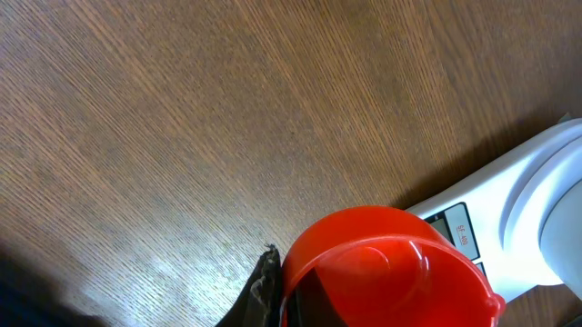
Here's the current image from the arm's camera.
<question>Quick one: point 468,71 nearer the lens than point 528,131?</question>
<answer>Yes</answer>
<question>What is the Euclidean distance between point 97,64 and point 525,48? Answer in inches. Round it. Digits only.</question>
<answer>11</answer>
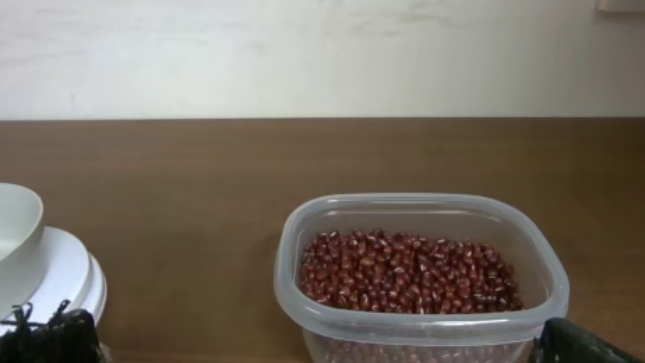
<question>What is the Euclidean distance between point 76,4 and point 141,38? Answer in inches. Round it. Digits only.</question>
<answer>3</answer>
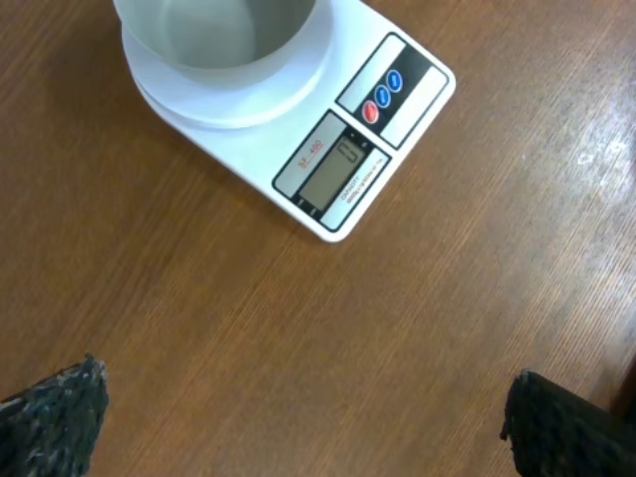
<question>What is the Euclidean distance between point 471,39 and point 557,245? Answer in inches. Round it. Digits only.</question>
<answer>7</answer>
